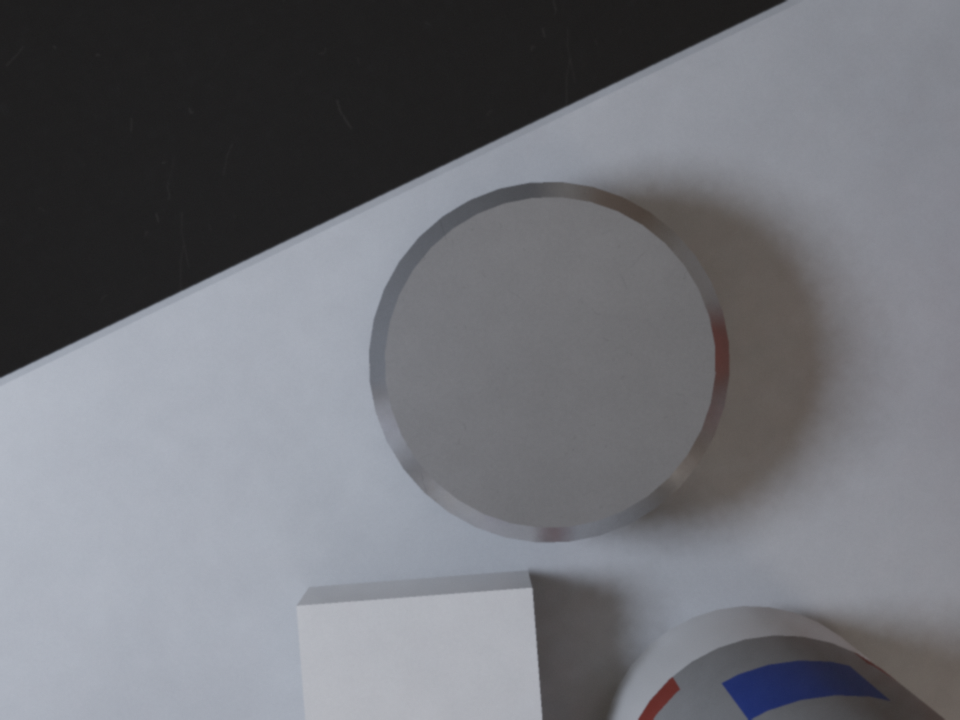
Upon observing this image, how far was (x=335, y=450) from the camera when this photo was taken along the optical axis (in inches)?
15.48

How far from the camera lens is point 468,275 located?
35.8 centimetres

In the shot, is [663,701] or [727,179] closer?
[663,701]

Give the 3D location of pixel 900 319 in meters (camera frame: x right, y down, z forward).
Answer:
(0.107, -0.010, 0.394)

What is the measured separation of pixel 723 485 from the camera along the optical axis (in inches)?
15.51

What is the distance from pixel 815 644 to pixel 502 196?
12.5 cm

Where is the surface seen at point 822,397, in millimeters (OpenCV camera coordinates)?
(88, 10, 394)

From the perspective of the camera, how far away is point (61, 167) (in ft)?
4.30

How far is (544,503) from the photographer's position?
0.36m

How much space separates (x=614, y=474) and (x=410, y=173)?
977 mm

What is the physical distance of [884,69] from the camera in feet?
1.29

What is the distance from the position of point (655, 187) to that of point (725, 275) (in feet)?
0.09

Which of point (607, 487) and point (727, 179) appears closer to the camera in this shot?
point (607, 487)

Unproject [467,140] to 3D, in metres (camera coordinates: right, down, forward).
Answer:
(-0.011, -0.187, 1.313)

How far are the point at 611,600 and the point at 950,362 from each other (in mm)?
106

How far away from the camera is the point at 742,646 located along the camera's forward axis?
34.8cm

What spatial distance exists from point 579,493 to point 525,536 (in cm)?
1.6

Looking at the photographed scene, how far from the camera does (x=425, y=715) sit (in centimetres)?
36.6

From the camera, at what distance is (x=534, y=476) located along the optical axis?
35.9cm

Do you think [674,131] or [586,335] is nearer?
[586,335]
